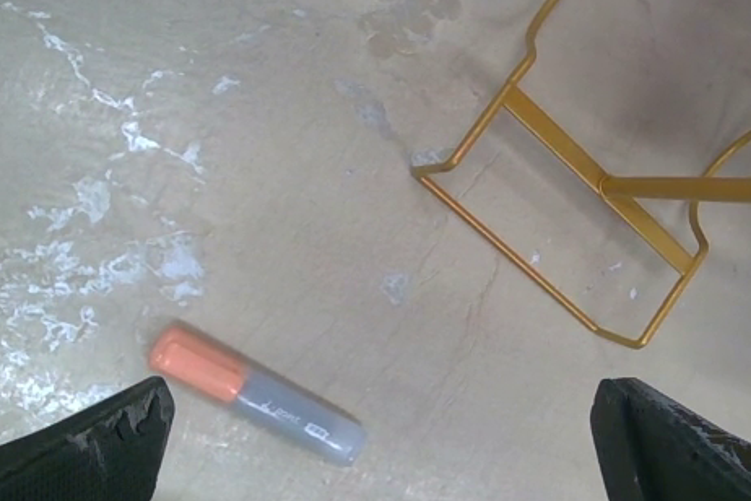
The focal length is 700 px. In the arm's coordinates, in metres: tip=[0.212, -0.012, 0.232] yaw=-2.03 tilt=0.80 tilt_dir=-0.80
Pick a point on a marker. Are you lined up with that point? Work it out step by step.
Marker: at (191, 357)
Going straight down, the gripper lands at: (274, 287)
Offset right in the picture ≈ -0.041 m
Offset up in the picture ≈ -0.032 m
Picture right, in the arm's axes = (cos(yaw), sin(yaw)) = (cos(-2.03), sin(-2.03)) = (-0.443, -0.896)
Picture up, in the arm's axes = (-sin(yaw), cos(yaw)) = (0.896, -0.443)
Move = offset right × picture right + offset up × picture up = -0.041 × (-0.443, -0.896) + (-0.032) × (0.896, -0.443) = (-0.011, 0.051) m
Goal = tip + move = (0.212, -0.012) + (-0.011, 0.051) = (0.201, 0.039) m
Length of the move = √((-0.011)² + 0.051²) = 0.052 m
Lined up (within 0.02 m)? 0.052 ≥ 0.02, so no
